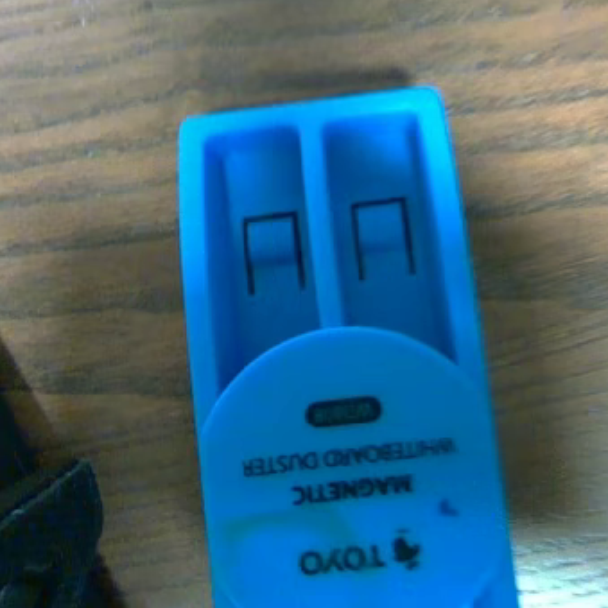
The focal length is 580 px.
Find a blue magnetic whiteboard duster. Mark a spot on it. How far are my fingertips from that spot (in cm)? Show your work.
Where the fingertips would meet: at (357, 493), depth ≈ 9.5 cm
Blue magnetic whiteboard duster: at (356, 501), depth ≈ 9.7 cm
Ahead = object depth - fingertip depth = 9.7 - 9.5 = 0.2 cm
Right of the fingertips ≈ 0.0 cm
Down from the fingertips ≈ 0.2 cm
Straight-line distance = sqrt(ahead^2 + right^2 + down^2) = sqrt(0.2^2 + 0.0^2 + 0.2^2) = 0.3 cm
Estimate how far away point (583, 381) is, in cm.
12.6
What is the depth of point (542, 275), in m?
0.129
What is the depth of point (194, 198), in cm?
11.0
